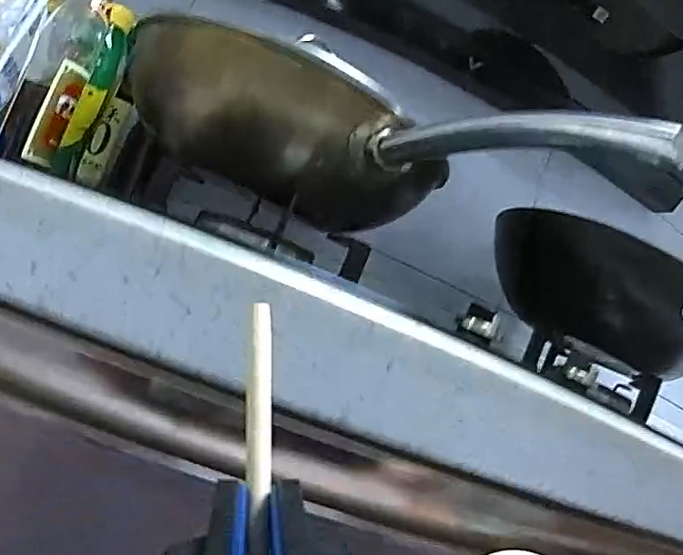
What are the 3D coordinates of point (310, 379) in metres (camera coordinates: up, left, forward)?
(-0.036, 0.011, 0.195)

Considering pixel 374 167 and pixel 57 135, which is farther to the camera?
pixel 57 135

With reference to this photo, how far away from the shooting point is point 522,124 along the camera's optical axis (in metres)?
0.319

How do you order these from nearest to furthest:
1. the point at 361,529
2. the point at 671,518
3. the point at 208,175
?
the point at 361,529 → the point at 671,518 → the point at 208,175

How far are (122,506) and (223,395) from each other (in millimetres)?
60

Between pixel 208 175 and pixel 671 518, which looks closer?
pixel 671 518

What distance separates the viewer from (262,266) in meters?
0.194

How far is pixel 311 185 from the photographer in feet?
1.498

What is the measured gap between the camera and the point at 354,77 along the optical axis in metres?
0.374

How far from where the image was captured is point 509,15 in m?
0.708

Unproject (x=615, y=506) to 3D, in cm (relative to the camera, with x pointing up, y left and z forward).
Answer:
(-10.4, -13.6, 23.1)

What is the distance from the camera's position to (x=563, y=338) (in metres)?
0.568

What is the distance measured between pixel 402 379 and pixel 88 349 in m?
0.114

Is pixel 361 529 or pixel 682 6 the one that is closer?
pixel 361 529

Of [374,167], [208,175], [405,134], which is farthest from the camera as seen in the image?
[208,175]

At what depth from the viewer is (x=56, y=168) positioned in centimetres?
52.8

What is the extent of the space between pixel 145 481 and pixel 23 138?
1.320ft

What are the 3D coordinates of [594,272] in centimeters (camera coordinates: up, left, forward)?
(1.0, -24.4, 50.0)

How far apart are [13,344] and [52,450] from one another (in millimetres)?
43

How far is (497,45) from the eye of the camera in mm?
739

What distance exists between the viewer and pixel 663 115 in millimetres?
763

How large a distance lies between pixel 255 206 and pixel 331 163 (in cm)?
12.3

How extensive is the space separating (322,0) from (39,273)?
2.172 ft
